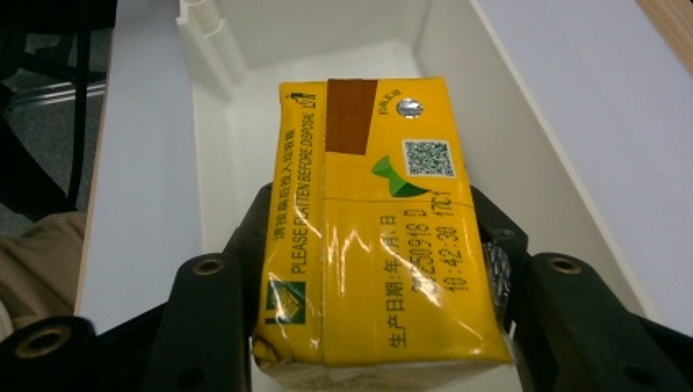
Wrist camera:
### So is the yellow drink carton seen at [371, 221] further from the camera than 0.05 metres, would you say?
yes

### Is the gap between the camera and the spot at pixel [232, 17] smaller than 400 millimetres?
yes

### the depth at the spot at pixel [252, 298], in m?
0.074 metres

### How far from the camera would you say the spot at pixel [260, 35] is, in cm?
28.3 centimetres

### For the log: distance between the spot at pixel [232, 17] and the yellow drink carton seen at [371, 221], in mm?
252 millimetres

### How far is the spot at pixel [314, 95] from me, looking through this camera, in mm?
91 millimetres

